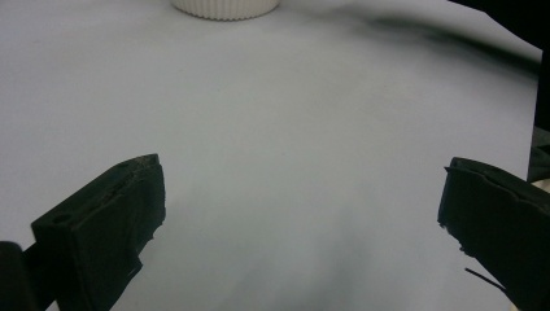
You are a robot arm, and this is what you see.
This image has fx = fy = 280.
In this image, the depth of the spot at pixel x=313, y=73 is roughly 269 millimetres.
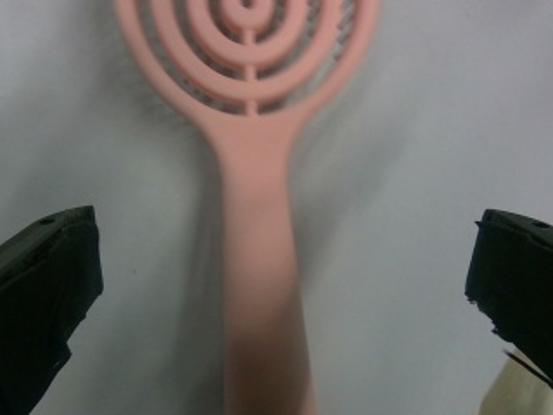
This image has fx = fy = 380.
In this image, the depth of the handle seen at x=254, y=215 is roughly 109 millimetres.
